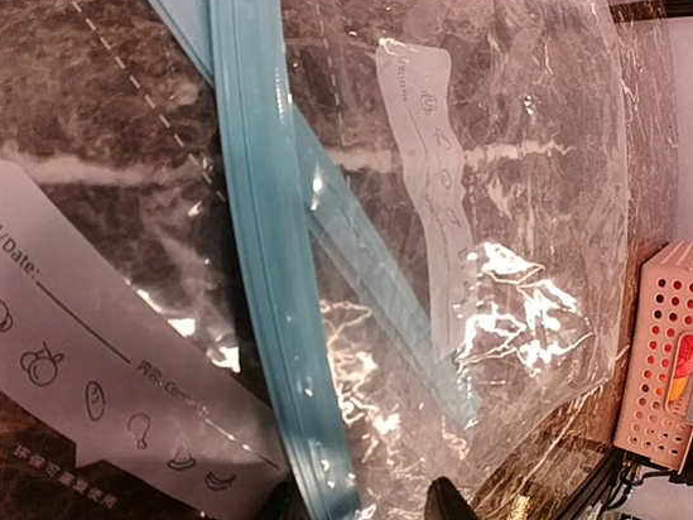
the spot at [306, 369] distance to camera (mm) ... 88
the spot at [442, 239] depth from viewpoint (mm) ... 122
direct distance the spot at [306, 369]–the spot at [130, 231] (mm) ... 44
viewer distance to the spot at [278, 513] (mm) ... 76
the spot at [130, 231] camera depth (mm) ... 66
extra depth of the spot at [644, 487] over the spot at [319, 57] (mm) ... 514
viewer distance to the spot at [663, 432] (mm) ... 313
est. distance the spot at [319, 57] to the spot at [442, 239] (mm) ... 61
